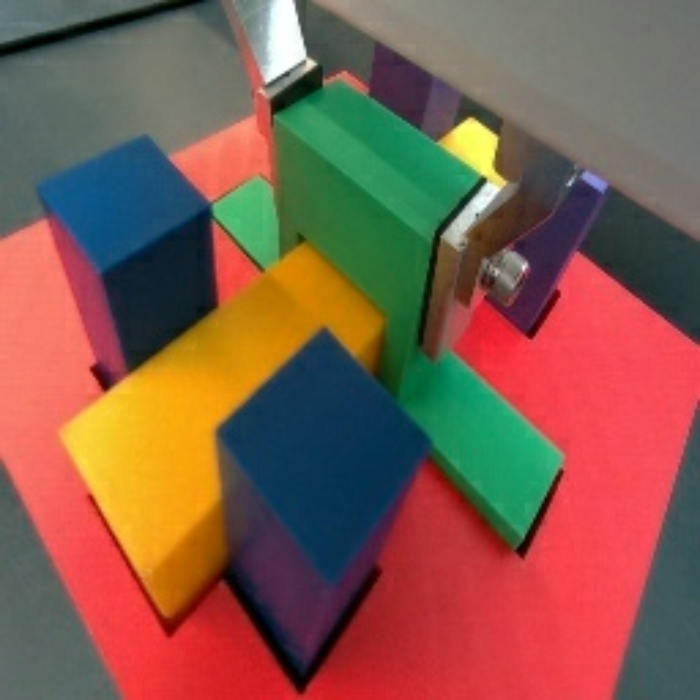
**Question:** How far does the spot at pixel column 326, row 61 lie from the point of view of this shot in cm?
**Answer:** Around 35.4 cm.

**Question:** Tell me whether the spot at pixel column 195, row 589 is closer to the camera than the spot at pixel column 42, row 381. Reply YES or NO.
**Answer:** YES

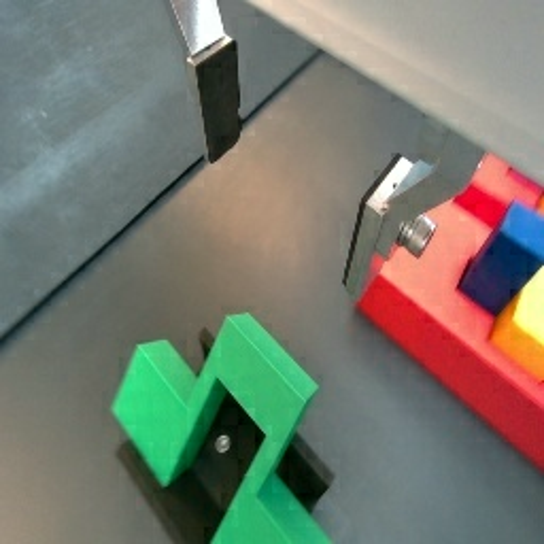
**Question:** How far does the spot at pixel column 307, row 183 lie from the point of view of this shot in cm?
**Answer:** Around 38.6 cm.

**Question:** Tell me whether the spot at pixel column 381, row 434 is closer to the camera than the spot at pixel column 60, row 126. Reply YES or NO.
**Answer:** YES

